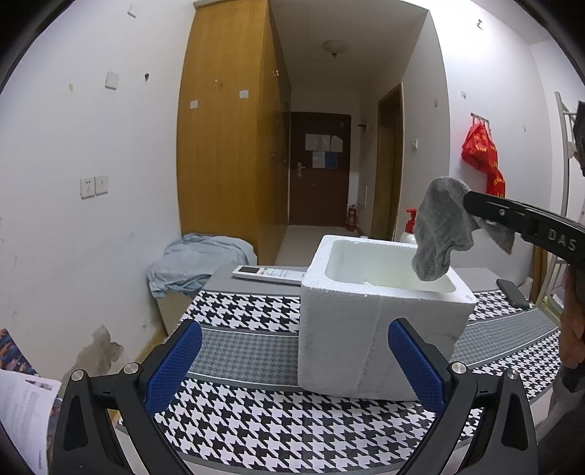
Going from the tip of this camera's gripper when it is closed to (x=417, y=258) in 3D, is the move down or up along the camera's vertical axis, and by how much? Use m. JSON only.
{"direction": "up", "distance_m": 0.030}

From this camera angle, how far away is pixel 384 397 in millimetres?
226

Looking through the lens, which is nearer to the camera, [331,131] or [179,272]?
[179,272]

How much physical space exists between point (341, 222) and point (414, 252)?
12.497 feet

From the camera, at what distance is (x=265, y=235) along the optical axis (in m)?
1.858

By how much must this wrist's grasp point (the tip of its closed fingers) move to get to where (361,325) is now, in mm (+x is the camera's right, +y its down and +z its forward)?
(61, 30, 60)

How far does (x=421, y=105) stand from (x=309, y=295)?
2.007 meters

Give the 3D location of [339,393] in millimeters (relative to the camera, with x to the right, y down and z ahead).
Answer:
(57, 174, 239)

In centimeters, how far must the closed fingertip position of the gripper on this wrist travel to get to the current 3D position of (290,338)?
25.0

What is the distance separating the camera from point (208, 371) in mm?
279

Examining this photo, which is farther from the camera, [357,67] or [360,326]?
[357,67]

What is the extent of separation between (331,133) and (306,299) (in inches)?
154.98

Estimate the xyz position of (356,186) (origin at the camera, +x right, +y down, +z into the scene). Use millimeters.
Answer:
(1100, -1207, 3759)

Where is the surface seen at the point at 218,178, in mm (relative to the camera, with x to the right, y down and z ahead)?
(-498, -502, 1373)

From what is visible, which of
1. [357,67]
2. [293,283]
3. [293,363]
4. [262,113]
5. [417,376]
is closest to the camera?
[417,376]

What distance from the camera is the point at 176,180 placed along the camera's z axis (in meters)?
1.375

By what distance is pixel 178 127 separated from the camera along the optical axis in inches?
48.86

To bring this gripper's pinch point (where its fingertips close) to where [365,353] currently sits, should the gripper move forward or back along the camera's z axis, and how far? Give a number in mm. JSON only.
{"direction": "forward", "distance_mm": 71}

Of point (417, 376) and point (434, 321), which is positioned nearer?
point (417, 376)

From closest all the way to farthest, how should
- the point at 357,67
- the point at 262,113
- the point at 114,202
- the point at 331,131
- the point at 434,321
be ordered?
1. the point at 434,321
2. the point at 114,202
3. the point at 262,113
4. the point at 357,67
5. the point at 331,131

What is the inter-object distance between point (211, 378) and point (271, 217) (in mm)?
1939

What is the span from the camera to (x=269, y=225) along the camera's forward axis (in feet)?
6.681

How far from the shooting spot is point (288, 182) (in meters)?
3.725

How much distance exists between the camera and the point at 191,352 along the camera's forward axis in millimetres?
95

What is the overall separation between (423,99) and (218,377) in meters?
2.115

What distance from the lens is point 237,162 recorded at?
1.331 metres

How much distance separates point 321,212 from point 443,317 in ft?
12.768
